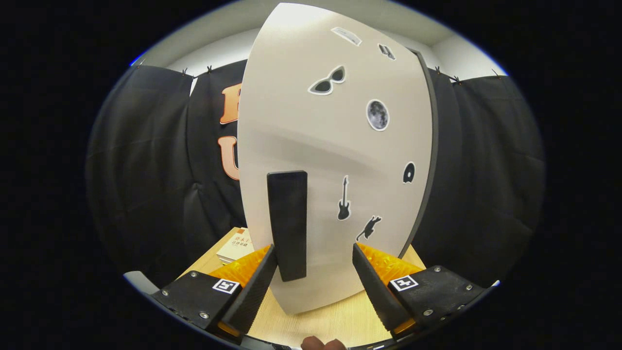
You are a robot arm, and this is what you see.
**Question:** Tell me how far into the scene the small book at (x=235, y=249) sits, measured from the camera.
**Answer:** 0.533 m

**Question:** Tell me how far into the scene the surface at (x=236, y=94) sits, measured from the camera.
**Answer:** 0.697 m

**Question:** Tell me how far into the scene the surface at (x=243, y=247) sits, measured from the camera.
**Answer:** 0.552 m

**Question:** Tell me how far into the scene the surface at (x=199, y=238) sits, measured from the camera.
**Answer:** 0.774 m

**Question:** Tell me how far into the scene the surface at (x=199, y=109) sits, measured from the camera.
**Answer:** 0.709 m

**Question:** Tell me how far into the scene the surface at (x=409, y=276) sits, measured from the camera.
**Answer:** 0.070 m

